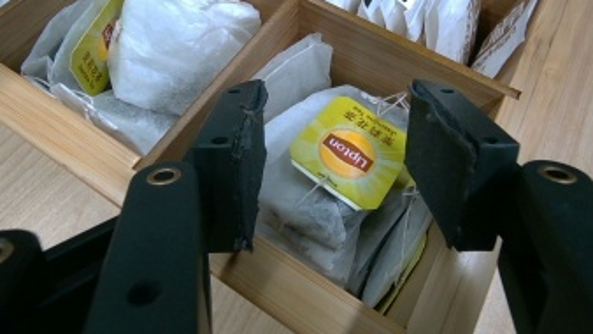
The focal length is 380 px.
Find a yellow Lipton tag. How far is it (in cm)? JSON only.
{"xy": [348, 148], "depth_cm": 10.6}
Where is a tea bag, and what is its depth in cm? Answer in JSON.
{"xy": [188, 29], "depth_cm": 11.9}
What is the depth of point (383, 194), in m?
0.10
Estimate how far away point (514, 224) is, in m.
0.07
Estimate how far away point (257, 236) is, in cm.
8.2
